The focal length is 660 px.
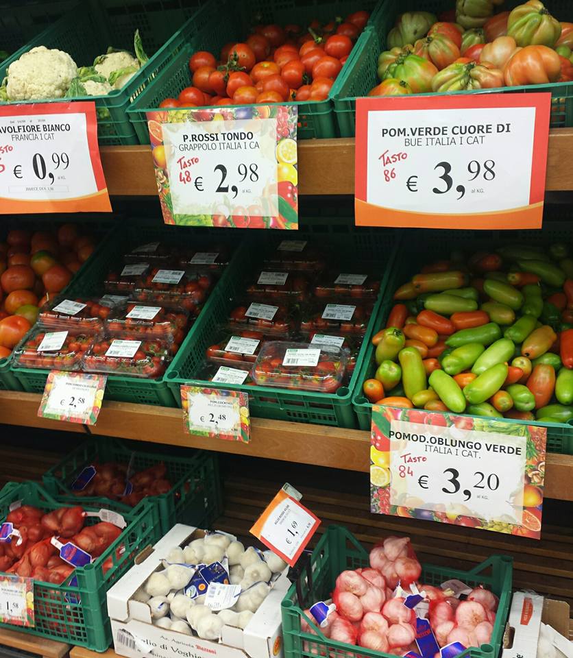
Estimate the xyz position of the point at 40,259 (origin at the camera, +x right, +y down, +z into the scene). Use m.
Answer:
(-0.79, -0.22, 2.11)

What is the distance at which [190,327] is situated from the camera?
5.91 ft

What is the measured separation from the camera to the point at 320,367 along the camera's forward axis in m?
1.49

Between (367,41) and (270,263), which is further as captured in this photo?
(270,263)

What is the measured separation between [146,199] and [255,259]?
38cm

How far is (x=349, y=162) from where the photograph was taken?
3.88ft

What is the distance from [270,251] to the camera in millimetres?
2051

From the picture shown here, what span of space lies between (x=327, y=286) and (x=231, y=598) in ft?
2.77

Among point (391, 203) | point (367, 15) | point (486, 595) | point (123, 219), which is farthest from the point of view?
point (123, 219)

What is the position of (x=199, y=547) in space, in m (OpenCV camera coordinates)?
(-0.21, 0.54, 1.60)

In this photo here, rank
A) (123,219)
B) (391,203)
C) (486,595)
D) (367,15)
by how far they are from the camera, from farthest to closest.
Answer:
(123,219)
(367,15)
(486,595)
(391,203)

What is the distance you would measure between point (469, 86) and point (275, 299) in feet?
2.64

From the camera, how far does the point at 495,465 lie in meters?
1.20

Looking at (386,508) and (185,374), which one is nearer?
(386,508)

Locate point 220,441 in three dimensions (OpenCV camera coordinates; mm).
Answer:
(-150, 256, 1489)

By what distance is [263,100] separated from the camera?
1.40 meters

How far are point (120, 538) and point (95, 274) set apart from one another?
0.87m

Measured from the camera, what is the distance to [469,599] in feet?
4.56

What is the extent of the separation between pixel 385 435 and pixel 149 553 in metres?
0.72

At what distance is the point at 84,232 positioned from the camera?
2236mm

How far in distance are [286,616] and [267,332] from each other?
27.9 inches

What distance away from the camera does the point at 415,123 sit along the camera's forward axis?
108 centimetres

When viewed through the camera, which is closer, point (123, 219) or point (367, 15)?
point (367, 15)
